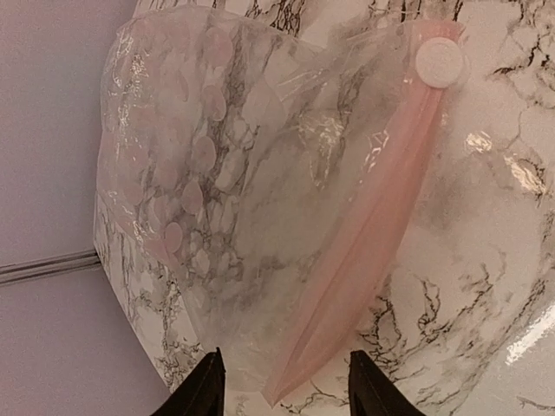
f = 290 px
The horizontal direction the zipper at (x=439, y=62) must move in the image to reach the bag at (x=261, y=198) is left.
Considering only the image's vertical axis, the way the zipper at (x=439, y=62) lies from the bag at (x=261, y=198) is up.
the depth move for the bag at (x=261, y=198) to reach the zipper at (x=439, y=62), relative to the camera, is closer
